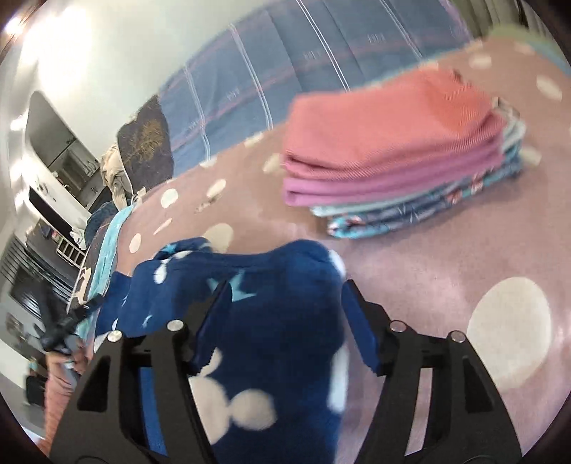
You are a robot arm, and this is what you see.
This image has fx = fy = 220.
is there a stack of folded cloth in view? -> Yes, towards the upper right.
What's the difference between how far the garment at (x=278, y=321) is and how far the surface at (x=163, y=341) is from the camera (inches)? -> The garment at (x=278, y=321) is farther by 2.6 inches.
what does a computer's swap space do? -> It uses disk storage to hold memory pages that don't fit in RAM.
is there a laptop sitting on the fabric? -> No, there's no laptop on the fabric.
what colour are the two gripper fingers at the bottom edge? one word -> Black
